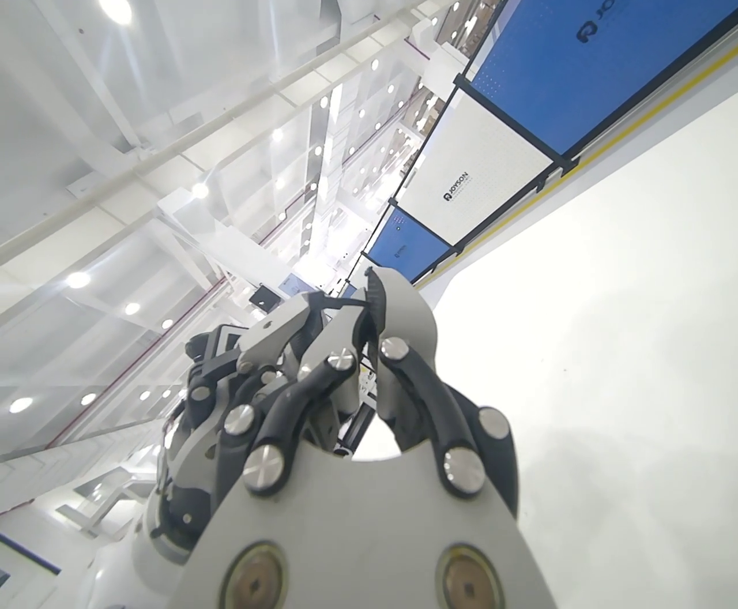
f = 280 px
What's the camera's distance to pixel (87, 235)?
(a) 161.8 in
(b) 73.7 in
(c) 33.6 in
a
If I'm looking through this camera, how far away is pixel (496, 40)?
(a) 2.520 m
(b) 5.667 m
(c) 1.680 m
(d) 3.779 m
c
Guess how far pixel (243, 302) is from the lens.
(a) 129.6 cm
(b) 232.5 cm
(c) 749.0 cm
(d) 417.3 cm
c
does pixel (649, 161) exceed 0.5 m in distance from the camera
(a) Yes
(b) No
b
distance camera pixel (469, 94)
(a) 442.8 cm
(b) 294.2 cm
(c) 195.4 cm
c
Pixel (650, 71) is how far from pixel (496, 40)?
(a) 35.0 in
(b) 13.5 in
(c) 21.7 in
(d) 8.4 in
a
